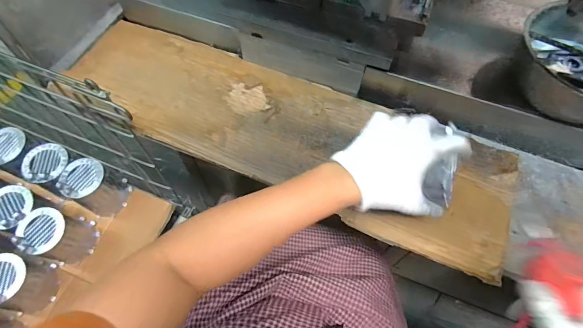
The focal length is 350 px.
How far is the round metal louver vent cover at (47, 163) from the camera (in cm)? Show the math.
Opposite edges: (21, 164), (67, 163)
Physical span: about 9.5 cm
Apparent span = sqrt((67 - 21)^2 + (164 - 163)^2) = 46 px
Distance from the camera = focal length * physical span / apparent span = 350 * 9.5 / 46 = 72.3 cm
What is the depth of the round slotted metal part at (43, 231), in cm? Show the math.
Opposite edges: (14, 232), (64, 231)
Physical span: about 9.3 cm
Apparent span = sqrt((64 - 14)^2 + (232 - 231)^2) = 50 px
Distance from the camera = focal length * physical span / apparent span = 350 * 9.3 / 50 = 65.1 cm
